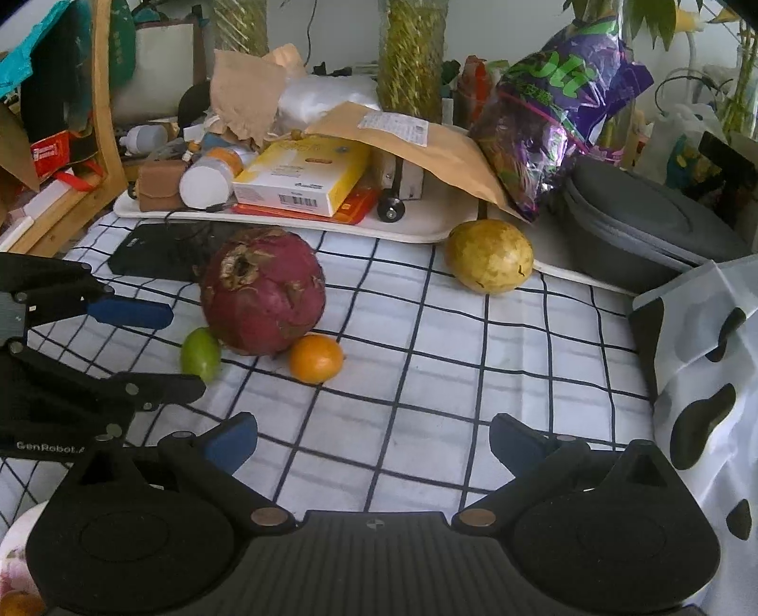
<question>With a close-up lens at one fixed working distance, which of the yellow-green fruit at 488,256 or the small orange fruit at 316,357 would take more scanning to image completely?
(A) the yellow-green fruit
(B) the small orange fruit</question>
<answer>A</answer>
<question>If a horizontal line sweeps down the photo from its top edge, which would it touch first, the yellow-green fruit at 488,256 or the small orange fruit at 316,357?
(A) the small orange fruit
(B) the yellow-green fruit</question>
<answer>B</answer>
<question>If a divider is placed between the yellow-green fruit at 488,256 and the small orange fruit at 316,357, on which side of it in the image does the yellow-green fruit at 488,256 end up, left or right?
(A) left
(B) right</question>
<answer>B</answer>
